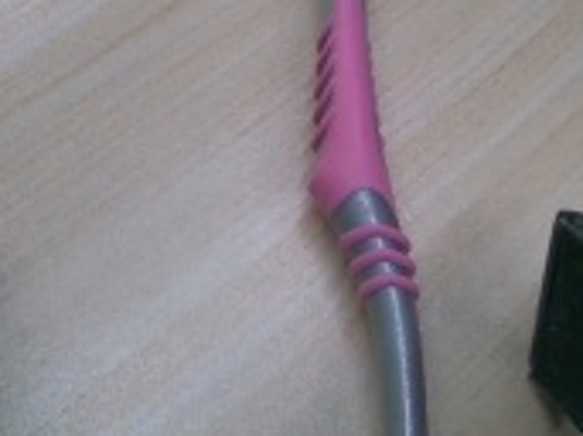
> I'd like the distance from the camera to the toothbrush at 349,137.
Approximately 0.115 m.
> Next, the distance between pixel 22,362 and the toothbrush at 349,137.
Approximately 0.058 m.
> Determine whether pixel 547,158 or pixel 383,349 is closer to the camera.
Pixel 383,349.
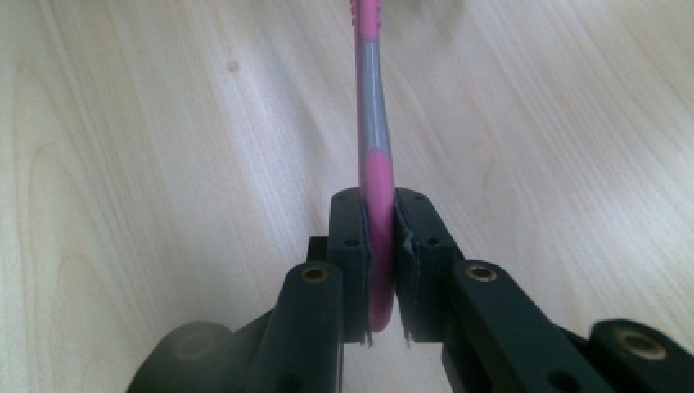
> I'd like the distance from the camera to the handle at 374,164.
Approximately 0.091 m.
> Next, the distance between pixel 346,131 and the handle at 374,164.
Approximately 0.078 m.
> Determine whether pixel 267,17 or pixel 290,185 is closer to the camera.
Pixel 290,185.
